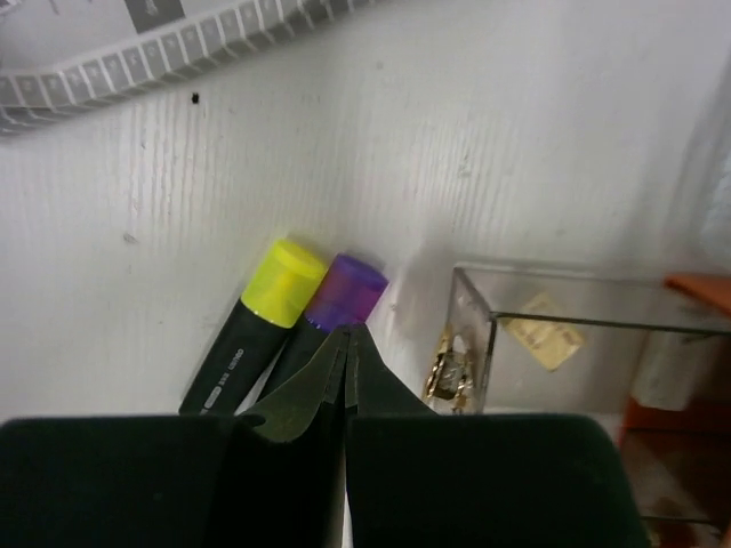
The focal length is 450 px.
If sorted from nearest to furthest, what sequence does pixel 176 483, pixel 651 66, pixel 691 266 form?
pixel 176 483, pixel 651 66, pixel 691 266

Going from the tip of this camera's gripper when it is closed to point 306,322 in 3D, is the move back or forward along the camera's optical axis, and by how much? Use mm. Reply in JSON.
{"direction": "forward", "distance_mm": 53}

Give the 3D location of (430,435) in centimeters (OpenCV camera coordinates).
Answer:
(0.5, 1.2, 3.3)

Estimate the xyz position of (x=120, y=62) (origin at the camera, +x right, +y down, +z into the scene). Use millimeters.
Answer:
(-90, -78, 162)

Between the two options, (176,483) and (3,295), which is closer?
(176,483)

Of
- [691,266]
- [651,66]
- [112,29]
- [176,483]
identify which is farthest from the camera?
[691,266]

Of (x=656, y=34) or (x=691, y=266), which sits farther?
(x=691, y=266)

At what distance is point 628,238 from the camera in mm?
204

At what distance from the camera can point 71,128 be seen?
185 millimetres

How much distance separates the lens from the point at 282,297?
7.67 inches

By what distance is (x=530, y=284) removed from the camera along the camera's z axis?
211 millimetres

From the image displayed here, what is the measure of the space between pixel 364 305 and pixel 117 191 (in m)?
0.119

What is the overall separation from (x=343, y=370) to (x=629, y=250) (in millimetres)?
166

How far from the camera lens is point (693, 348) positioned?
7.38 inches

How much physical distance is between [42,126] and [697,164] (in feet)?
0.902

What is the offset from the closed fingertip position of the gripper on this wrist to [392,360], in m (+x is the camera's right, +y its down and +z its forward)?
(0.017, 0.022, 0.074)

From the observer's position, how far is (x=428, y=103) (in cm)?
18.5

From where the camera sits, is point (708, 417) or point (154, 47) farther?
point (708, 417)

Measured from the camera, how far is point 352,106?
185 mm

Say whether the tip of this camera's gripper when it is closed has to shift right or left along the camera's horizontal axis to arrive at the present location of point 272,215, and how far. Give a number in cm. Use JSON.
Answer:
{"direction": "left", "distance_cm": 3.7}

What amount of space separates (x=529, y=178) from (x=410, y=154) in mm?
53

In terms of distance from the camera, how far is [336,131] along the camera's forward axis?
18.8 centimetres

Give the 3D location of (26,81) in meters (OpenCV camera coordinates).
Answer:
(-0.121, -0.069, 0.158)

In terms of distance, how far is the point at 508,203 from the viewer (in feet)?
0.652

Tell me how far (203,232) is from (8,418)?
0.149m

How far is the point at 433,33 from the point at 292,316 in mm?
130

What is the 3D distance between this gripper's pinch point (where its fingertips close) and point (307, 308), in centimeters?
5.7
